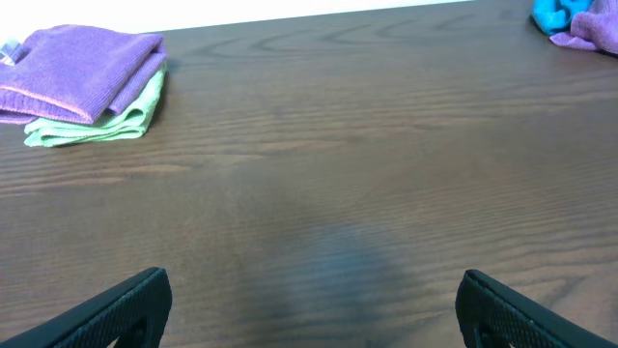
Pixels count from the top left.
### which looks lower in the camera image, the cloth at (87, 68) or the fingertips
the fingertips

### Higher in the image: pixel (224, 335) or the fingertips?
the fingertips

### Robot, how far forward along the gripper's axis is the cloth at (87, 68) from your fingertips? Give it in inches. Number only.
10.9

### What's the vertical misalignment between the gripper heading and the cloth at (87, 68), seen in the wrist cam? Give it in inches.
1.1 up

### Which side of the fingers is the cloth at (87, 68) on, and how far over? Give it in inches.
9.4 to the left

